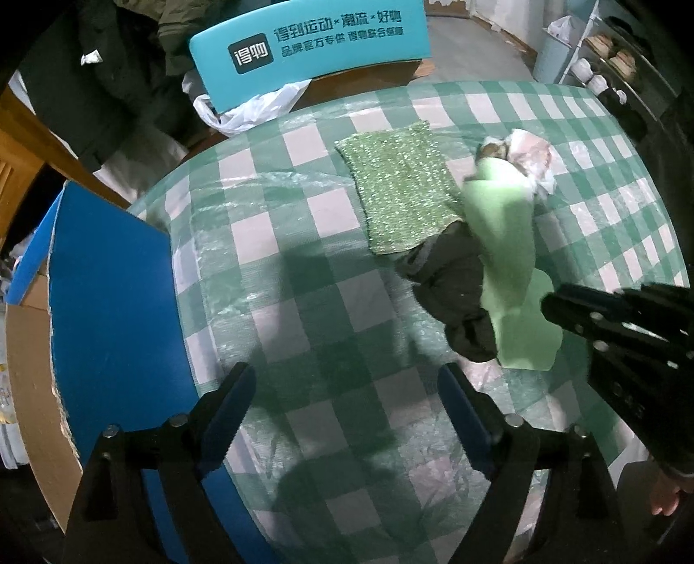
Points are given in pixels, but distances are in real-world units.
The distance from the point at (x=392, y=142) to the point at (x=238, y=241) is one hundred forty-one millimetres.
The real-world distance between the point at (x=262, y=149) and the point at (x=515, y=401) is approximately two hundred seventy-nine millimetres.
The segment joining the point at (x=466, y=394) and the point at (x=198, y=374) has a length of one hundred sixty-eight millimetres.
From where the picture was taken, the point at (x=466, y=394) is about eighty-two millimetres away.
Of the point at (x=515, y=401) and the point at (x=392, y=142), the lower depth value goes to the point at (x=515, y=401).
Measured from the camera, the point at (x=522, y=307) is one hundred sixty-eight millimetres away.
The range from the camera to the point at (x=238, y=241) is one hundred seventy-nine millimetres.
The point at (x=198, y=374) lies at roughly one hundred sixty-one millimetres from the camera.
